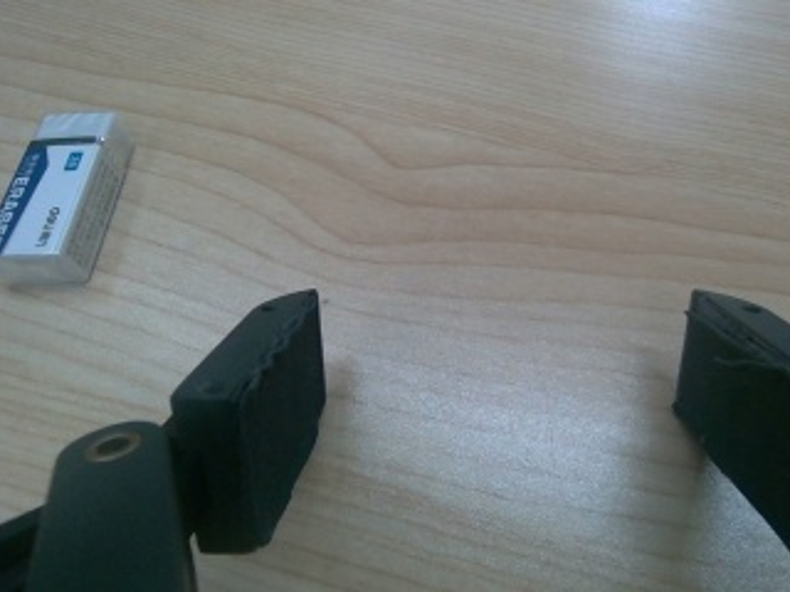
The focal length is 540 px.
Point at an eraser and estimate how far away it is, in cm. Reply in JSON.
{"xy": [53, 201], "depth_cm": 11.6}
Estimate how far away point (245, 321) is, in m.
0.080
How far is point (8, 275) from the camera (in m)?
0.115
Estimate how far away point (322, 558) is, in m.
0.093
